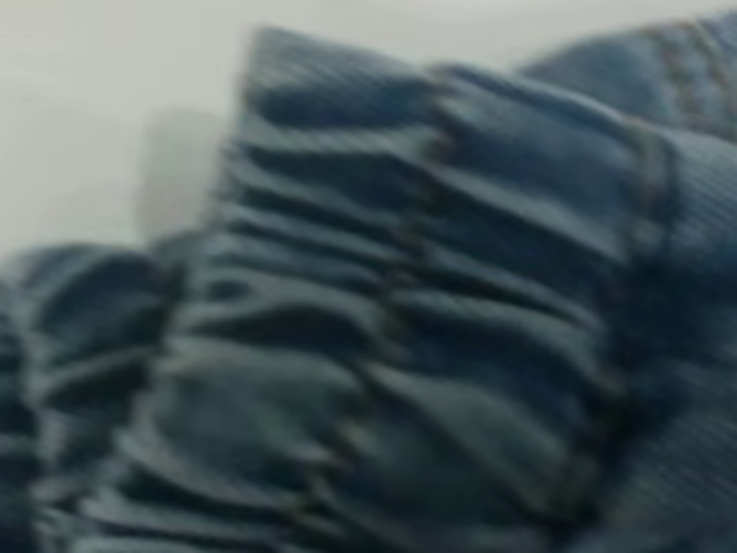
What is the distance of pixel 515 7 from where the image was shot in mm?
162

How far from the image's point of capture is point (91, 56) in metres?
0.15

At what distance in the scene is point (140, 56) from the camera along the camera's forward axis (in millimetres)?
150

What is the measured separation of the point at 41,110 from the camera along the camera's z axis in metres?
0.15

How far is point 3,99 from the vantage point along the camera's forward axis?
145 millimetres

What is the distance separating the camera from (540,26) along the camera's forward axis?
162mm

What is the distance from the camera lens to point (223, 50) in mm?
152

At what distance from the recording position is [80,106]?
147mm

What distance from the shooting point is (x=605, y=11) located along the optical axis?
0.540ft
